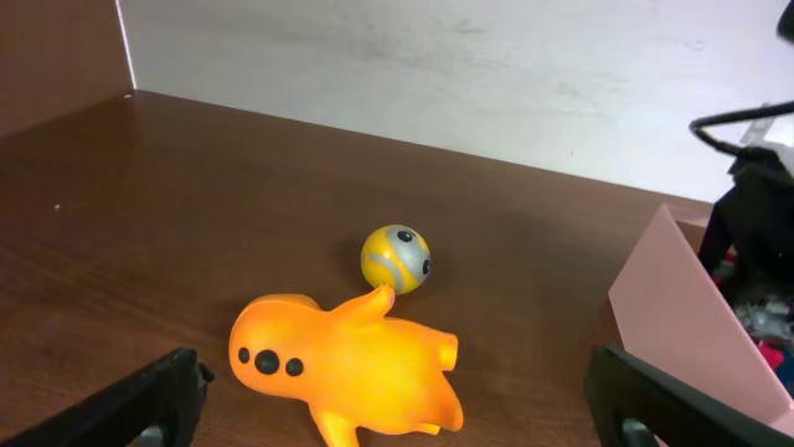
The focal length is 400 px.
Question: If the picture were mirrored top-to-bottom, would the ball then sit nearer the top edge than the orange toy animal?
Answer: no

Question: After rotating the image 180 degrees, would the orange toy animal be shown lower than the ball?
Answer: no

